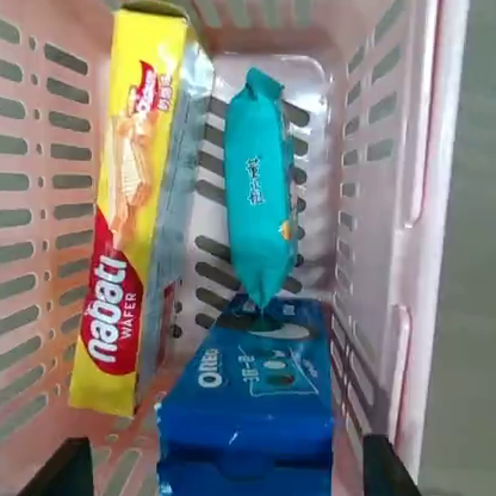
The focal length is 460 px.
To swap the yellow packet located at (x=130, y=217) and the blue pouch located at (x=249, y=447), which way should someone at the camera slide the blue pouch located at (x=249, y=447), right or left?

Left

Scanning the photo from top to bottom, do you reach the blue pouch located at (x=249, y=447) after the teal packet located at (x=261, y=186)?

Yes

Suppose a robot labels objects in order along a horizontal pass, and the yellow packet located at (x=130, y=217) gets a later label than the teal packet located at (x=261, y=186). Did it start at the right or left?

Right

